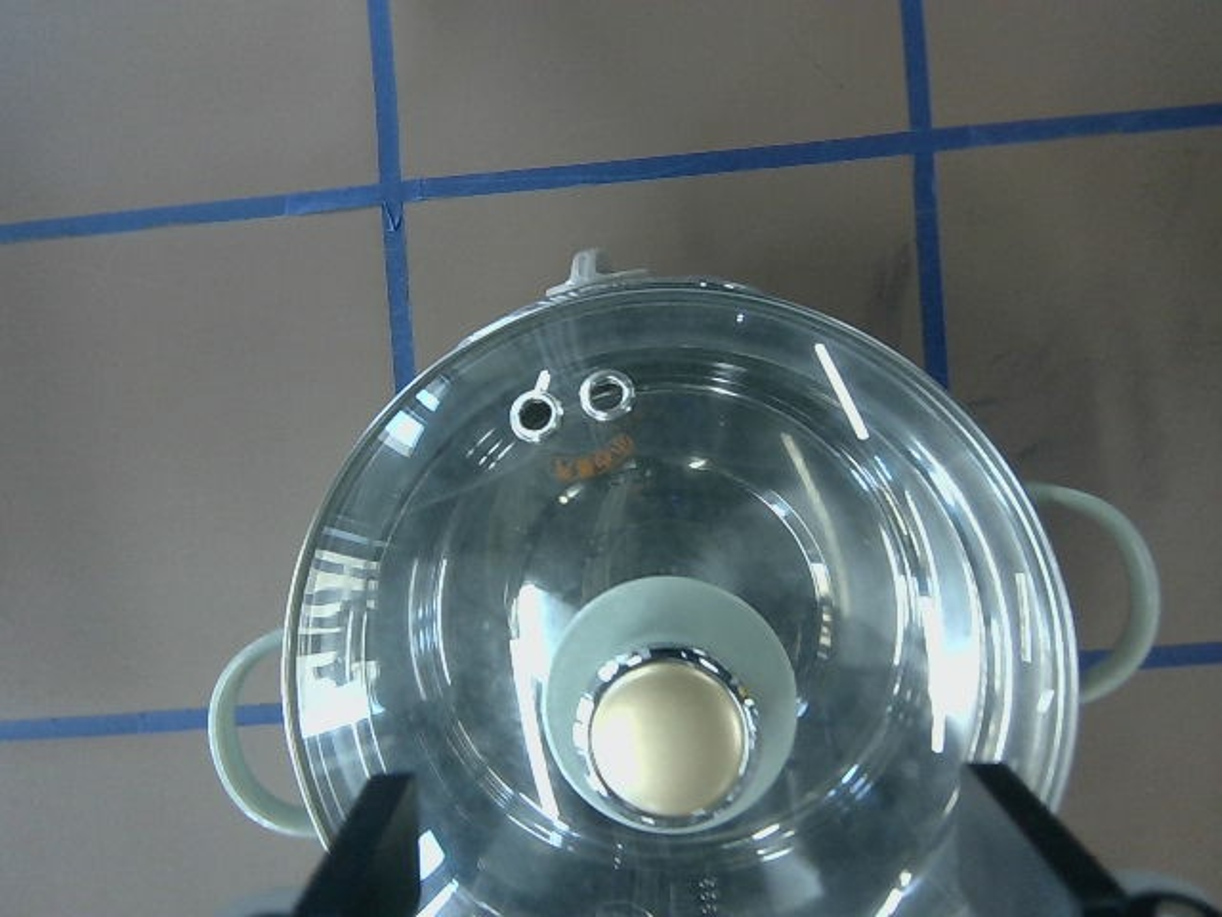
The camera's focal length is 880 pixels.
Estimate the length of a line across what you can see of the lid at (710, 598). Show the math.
Real size ~ 23.4 cm
Edge pixels: (291, 598), (1064, 598)
Size in pixels = 1064 - 291 = 773 px
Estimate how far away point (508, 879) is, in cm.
30.7
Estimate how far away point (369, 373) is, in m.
0.410
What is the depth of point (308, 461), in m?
0.413
